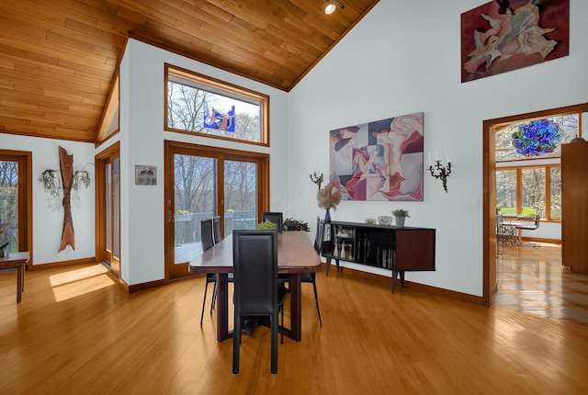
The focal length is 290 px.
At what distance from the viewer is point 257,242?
1.95 meters

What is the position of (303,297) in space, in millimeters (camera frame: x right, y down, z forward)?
(121, 1255, 3609)

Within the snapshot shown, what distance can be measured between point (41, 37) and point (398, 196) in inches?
192

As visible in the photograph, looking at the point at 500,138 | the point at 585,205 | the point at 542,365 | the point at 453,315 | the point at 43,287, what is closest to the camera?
the point at 542,365

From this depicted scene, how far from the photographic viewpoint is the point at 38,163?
4801 mm

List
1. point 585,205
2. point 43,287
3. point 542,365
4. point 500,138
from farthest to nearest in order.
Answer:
1. point 500,138
2. point 585,205
3. point 43,287
4. point 542,365

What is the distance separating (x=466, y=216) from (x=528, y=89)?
4.93ft

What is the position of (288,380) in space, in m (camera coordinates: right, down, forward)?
(-0.03, 1.26, 1.97)

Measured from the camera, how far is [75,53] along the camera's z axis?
3.69m

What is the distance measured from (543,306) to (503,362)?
165cm

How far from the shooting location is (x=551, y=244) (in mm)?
7191

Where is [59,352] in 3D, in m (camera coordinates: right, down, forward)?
(-1.90, 1.25, 2.32)

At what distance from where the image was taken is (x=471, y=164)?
3.45m

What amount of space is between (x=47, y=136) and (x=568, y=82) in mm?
7187

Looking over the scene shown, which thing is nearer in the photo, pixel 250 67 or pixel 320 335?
pixel 320 335

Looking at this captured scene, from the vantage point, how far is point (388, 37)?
4.21 m

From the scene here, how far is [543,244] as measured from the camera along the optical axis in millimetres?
7203

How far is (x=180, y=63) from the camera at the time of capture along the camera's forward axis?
425 cm

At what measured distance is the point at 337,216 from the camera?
16.0 feet

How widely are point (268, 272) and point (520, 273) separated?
4711 millimetres

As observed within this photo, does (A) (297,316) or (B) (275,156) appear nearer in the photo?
(A) (297,316)

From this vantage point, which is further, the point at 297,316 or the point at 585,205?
the point at 585,205

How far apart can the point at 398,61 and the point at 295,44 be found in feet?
5.57
